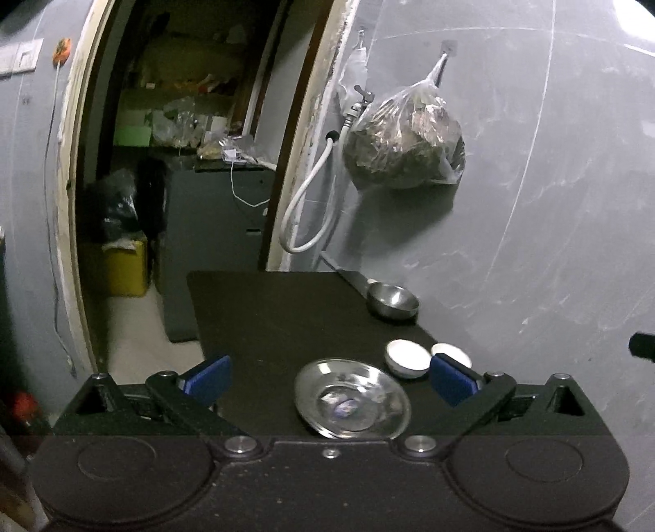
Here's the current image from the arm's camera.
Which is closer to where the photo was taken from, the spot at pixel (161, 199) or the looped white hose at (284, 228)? The looped white hose at (284, 228)
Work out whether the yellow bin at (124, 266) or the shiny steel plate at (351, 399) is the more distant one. The yellow bin
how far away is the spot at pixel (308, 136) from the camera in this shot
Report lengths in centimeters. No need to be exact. Approx. 88 centimeters
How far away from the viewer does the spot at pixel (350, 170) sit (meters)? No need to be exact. Approx. 0.66 meters
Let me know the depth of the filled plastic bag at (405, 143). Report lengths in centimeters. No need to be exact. Approx. 55 centimeters
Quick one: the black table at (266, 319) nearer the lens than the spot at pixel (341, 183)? Yep
